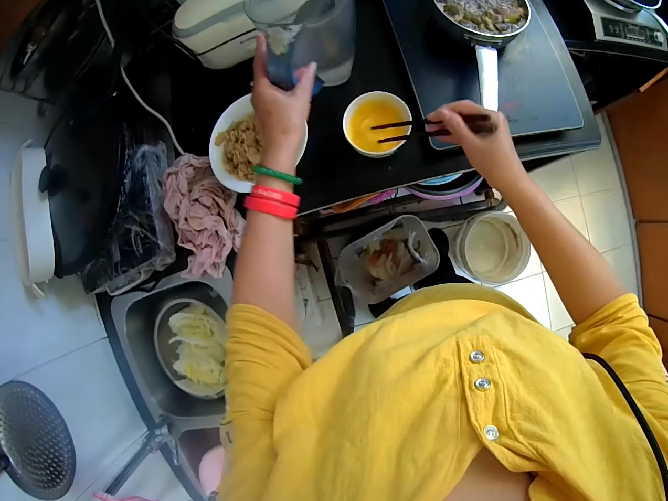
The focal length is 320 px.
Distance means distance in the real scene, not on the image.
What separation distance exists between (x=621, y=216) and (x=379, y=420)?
1700mm

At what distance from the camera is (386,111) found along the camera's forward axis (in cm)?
46.9

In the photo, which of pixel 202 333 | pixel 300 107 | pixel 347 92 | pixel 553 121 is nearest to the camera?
pixel 300 107

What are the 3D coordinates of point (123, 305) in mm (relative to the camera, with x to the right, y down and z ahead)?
(-496, 112, 621)

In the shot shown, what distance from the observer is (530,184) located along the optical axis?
0.294 metres

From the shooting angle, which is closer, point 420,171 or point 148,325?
point 420,171

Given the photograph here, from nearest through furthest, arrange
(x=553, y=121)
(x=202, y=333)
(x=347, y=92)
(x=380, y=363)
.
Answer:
(x=380, y=363)
(x=553, y=121)
(x=347, y=92)
(x=202, y=333)

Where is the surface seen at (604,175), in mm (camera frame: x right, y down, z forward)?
(1294, -405, 1144)

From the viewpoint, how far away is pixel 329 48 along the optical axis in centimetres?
40.2

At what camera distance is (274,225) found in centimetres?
34.9

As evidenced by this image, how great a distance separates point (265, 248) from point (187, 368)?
486 mm

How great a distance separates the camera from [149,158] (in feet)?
1.732

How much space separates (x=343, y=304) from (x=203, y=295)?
72.5cm

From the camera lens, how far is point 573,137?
0.460 m

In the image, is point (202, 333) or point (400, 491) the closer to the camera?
point (400, 491)

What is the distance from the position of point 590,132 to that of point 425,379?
1.909ft

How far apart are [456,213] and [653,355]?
3.640ft

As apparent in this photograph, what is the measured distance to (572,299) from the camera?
304mm

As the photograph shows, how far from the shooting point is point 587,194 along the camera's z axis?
118.9 centimetres

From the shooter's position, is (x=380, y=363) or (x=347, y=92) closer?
(x=380, y=363)

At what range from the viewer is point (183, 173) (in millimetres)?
529

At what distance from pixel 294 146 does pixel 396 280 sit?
869 millimetres

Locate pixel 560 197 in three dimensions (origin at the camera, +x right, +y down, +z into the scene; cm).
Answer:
(104.7, -26.8, 123.4)
